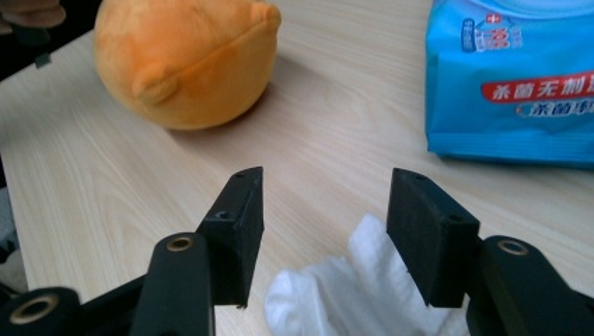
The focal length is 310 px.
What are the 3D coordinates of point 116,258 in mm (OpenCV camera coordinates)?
(-117, 59, 197)

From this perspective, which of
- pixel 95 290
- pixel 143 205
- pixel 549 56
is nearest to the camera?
pixel 549 56

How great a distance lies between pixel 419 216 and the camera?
82mm

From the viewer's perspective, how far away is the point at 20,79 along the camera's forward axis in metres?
0.45

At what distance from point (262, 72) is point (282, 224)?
11.3 cm

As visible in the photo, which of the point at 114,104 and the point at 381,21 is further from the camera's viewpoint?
the point at 114,104

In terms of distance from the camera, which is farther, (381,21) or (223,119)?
(381,21)

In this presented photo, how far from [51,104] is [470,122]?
0.44 metres

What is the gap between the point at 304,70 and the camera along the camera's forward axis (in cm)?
27.2

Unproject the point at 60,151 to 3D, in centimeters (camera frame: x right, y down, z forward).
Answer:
(-23.0, -1.6, 29.4)

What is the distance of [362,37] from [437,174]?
166 mm

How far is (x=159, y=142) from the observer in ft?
0.86

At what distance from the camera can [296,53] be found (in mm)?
294

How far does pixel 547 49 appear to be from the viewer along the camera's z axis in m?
0.13

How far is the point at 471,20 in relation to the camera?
16.1 cm

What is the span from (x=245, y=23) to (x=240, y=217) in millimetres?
160

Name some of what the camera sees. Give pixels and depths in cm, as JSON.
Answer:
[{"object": "pack", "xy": [537, 91], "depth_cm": 13.0}, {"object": "crumpled white wipe", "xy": [343, 294], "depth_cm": 14.4}]

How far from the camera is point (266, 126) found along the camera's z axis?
238mm
